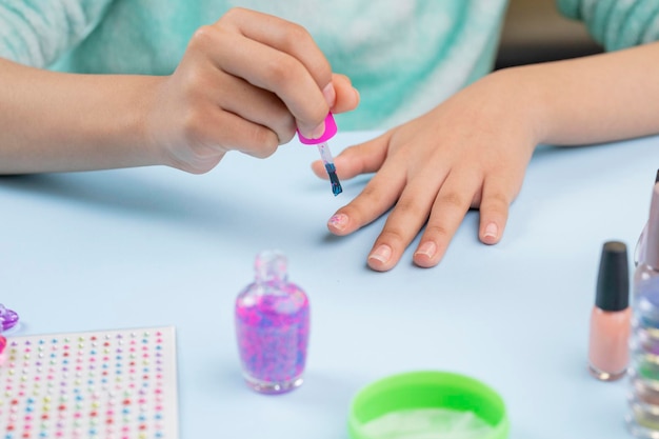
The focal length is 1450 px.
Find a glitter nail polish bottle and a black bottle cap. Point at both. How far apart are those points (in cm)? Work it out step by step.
Glitter nail polish bottle: pixel (272, 327), depth ~ 66.0 cm
Black bottle cap: pixel (613, 278), depth ~ 65.3 cm
Difference across the image ~ 15.6 cm
Depth difference = 66.0 - 65.3 = 0.7 cm
Straight-line distance = sqrt(difference across the image**2 + depth difference**2) = sqrt(15.6**2 + 0.7**2) = 15.6 cm
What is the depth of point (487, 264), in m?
0.773
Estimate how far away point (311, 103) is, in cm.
75.2
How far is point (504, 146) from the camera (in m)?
0.867
